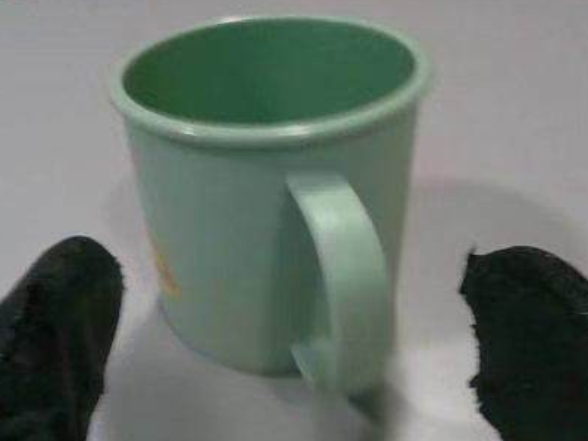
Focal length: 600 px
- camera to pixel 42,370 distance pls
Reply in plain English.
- In camera coordinates, pixel 42,370 has a depth of 0.069 m.
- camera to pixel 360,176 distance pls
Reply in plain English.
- In camera coordinates, pixel 360,176 has a depth of 0.147 m.
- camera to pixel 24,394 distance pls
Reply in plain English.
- In camera coordinates, pixel 24,394 has a depth of 0.066 m.
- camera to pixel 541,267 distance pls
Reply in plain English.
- In camera coordinates, pixel 541,267 has a depth of 0.084 m.
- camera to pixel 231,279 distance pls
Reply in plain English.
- In camera coordinates, pixel 231,279 has a depth of 0.159 m.
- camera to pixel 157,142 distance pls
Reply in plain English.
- In camera coordinates, pixel 157,142 has a depth of 0.143 m.
